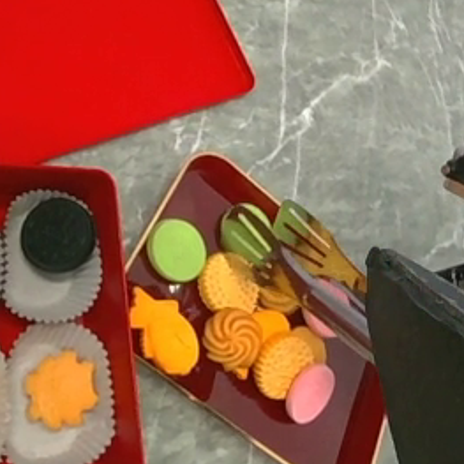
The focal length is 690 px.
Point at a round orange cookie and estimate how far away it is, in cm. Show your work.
Pixel: (233, 332)
Opposite edges: (207, 322), (259, 353)
Apparent size = √((259 - 207)² + (353 - 322)²) = 61 px
Physical size ≈ 4.1 cm
Distance from the camera = focal length · physical size / apparent size = 690 · 4.1 / 61 = 46.4 cm
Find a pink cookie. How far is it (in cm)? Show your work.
Pixel: (311, 392)
Opposite edges: (289, 414), (333, 370)
Apparent size = √((333 - 289)² + (414 - 370)²) = 62 px
Physical size ≈ 4.6 cm
Distance from the camera = focal length · physical size / apparent size = 690 · 4.6 / 62 = 51.2 cm
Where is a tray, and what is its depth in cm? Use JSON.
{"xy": [330, 450], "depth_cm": 50.6}
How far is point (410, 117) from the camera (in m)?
0.69
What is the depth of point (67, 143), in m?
0.47
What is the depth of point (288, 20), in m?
0.64
